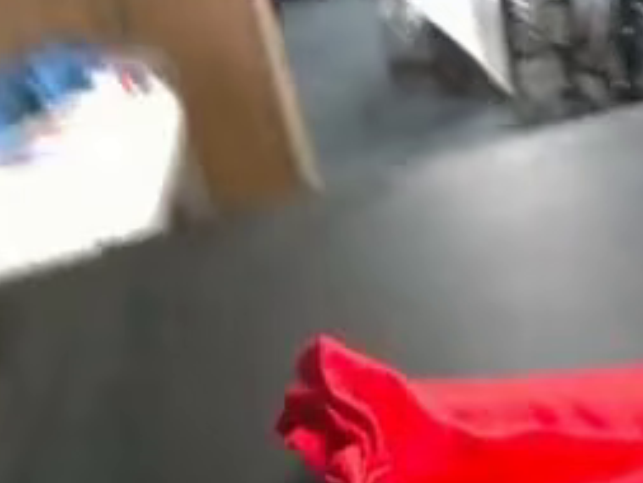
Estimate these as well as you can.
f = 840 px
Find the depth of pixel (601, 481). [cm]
Somewhere near 26.8 cm.
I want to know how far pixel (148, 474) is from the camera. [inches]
Estimated at 13.6 in.
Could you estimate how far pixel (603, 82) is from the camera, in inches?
It's 97.7 in away.
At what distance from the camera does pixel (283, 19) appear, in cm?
Roughly 544.3 cm from the viewpoint.
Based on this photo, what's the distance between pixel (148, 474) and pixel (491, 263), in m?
It's about 0.208 m.
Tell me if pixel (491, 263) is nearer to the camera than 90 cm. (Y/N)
Y
